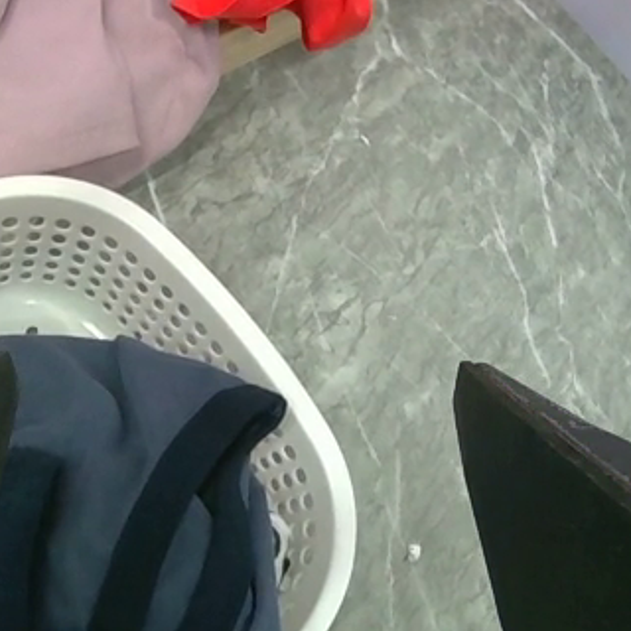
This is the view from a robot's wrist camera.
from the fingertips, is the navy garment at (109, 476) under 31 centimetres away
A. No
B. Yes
B.
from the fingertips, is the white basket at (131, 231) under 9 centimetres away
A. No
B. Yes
A.
